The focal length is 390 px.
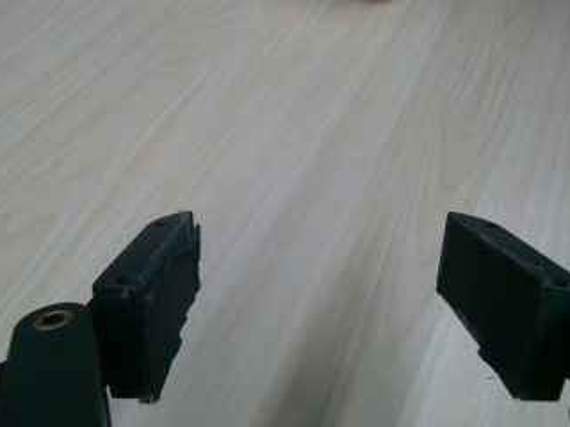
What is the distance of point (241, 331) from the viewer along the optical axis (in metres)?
0.157

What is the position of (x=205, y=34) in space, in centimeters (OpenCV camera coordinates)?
(-5.4, -12.2, 26.3)

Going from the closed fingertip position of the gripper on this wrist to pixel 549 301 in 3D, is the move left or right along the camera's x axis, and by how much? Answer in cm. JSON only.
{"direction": "right", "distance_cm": 3.7}

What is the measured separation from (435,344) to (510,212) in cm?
7.7

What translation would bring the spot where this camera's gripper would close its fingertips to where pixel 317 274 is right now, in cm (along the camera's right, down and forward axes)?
(0.5, 1.9, 5.6)

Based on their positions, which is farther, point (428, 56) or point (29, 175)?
point (428, 56)

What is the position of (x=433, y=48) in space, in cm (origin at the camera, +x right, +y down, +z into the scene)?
(9.6, -10.7, 24.9)

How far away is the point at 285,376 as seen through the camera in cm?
14.8

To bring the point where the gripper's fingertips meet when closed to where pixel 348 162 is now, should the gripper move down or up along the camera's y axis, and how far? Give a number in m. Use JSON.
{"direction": "up", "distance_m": 0.034}

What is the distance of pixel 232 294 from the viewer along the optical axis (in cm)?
16.5

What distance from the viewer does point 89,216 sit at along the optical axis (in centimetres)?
18.8

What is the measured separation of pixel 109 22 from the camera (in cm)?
27.3

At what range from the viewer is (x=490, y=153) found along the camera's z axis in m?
0.202

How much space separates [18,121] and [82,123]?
0.038 m

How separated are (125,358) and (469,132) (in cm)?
20.4

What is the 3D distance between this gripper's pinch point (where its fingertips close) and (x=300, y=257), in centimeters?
6.2

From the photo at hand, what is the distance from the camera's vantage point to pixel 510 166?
0.198 metres

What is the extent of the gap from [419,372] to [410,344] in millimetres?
11

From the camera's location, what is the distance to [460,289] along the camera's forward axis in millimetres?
95

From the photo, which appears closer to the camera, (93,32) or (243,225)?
(243,225)

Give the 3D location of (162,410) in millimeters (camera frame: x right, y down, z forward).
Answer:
(-45, 73, 142)

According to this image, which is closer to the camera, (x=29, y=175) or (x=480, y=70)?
(x=29, y=175)

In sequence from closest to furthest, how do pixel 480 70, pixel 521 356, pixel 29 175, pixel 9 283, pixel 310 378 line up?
pixel 521 356 → pixel 310 378 → pixel 9 283 → pixel 29 175 → pixel 480 70

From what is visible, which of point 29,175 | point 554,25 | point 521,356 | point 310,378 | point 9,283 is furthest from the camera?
point 554,25

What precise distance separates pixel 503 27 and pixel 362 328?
0.231m

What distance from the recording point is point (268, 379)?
147 mm

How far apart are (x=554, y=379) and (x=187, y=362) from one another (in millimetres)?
122
